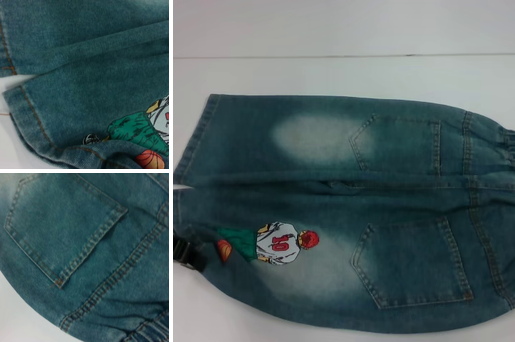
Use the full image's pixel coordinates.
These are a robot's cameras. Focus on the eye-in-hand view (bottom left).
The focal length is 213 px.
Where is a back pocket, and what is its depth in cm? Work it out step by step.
Location: (66, 233)
Edge pixels: (24, 252), (86, 181)
Size in the image = sqrt((86 - 24)**2 + (252 - 181)**2) = 94 px
Actual size ~ 11.7 cm
Depth = focal length * actual size / size in the image = 213 * 11.7 / 94 = 26.5 cm
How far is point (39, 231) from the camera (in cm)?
26.8
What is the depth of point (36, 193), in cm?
28.2
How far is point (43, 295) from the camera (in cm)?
24.9
